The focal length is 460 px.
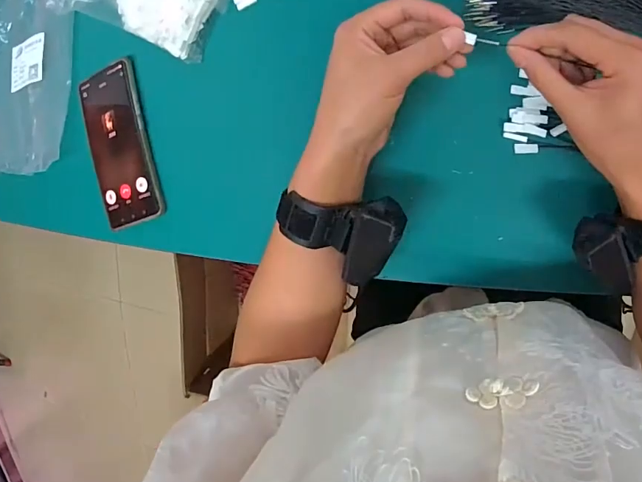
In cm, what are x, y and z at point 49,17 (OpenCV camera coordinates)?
(-34.5, -25.6, 43.2)

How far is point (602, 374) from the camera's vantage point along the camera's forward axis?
232 millimetres

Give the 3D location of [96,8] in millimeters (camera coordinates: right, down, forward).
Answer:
(-237, -223, 375)

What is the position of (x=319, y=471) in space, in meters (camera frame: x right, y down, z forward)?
(-0.005, 0.131, 0.235)

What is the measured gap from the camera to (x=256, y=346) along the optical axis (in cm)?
36.1

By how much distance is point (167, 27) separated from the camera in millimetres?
360

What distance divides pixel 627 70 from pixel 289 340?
11.84 inches

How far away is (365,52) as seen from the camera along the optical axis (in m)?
0.27

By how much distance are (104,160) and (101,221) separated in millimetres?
63

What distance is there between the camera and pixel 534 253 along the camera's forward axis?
1.166ft

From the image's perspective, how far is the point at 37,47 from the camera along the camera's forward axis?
434mm

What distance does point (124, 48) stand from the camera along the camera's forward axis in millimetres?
408

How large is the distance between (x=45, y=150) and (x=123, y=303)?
3.438 feet

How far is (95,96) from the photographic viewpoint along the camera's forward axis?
1.379 feet

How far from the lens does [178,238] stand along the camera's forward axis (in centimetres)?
42.9
